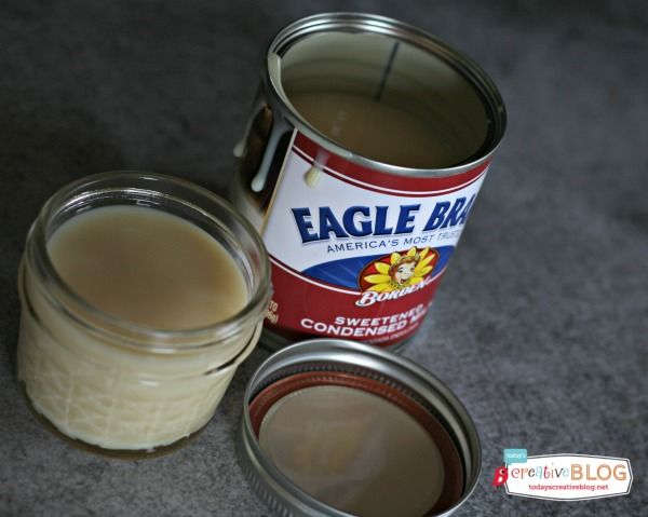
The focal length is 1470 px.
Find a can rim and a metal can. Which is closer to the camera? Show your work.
Can rim: pixel (409, 38), depth ≈ 47.8 cm
Metal can: pixel (361, 172), depth ≈ 42.1 cm
Depths: 42.1 < 47.8
Closer: metal can
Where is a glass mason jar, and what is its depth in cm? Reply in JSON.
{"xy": [121, 353], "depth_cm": 38.9}
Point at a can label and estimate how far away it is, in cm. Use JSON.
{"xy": [360, 244], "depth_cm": 43.8}
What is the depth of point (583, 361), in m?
0.514
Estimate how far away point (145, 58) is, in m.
0.571
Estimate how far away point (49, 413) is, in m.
0.419
